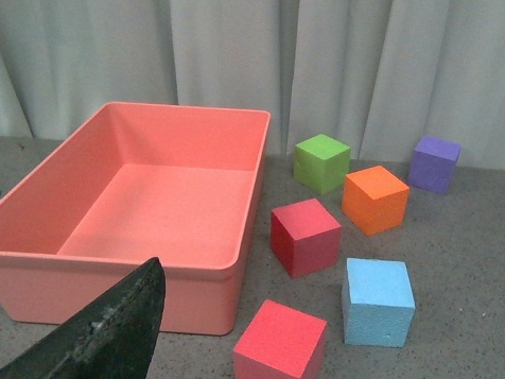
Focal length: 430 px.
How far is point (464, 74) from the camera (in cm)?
64.9
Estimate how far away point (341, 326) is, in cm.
43.3
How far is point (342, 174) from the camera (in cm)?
65.4
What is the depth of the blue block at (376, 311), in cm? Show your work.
Real size ≈ 8.3 cm
Edges: (375, 345), (380, 260)
Size in pixels = sqrt((380 - 375)^2 + (345 - 260)^2) = 85 px
Distance from the camera = focal length * real size / size in pixels = 430 * 8.3 / 85 = 42.0 cm
